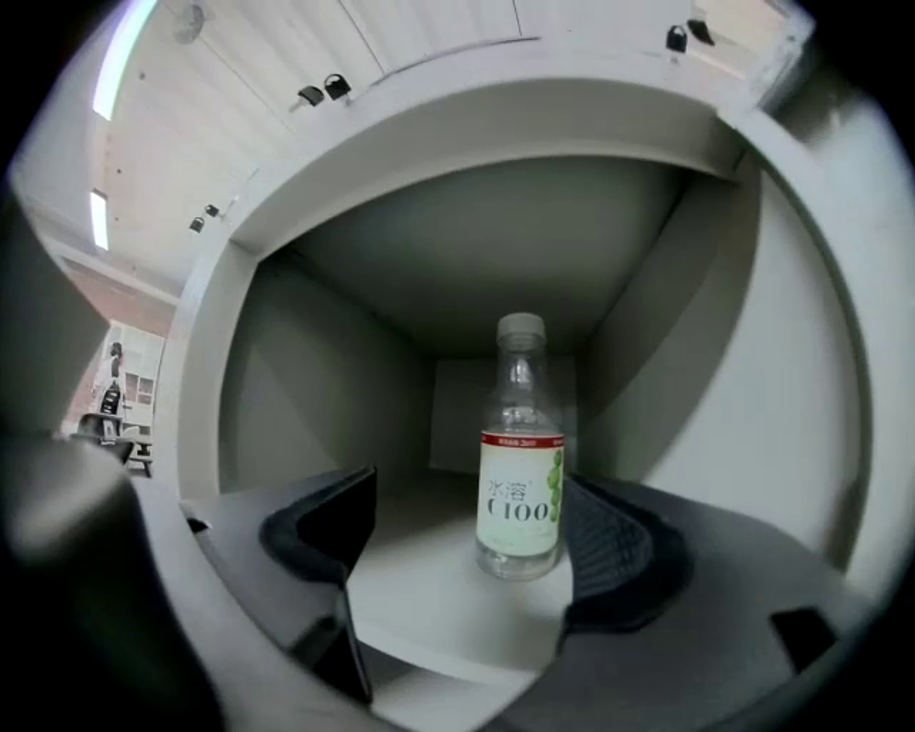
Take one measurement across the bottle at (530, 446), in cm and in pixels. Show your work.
Real span ≈ 5.7 cm
Opposite edges: (482, 444), (564, 449)
Span in the image = √((564 - 482)² + (449 - 444)²) = 82 px
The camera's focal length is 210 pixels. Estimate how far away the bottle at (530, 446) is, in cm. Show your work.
Distance = focal length × real span / span in the image = 210 × 5.7 / 82 = 14.6 cm
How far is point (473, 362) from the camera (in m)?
0.441
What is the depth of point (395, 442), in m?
0.306
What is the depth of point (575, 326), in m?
0.251
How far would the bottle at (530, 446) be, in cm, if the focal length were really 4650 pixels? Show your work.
Distance = focal length × real span / span in the image = 4650 × 5.7 / 82 = 323.2 cm
